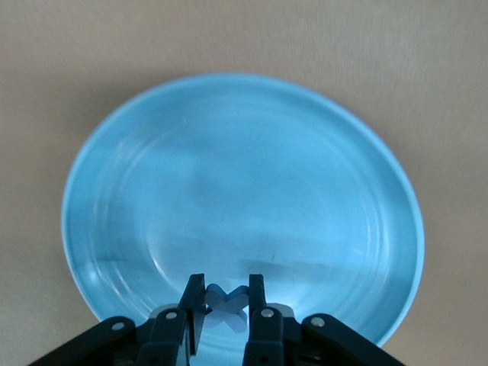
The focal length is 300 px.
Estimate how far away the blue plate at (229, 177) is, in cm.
15.3
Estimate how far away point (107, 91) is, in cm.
16.4
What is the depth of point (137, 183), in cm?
17.4
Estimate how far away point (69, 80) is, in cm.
16.4
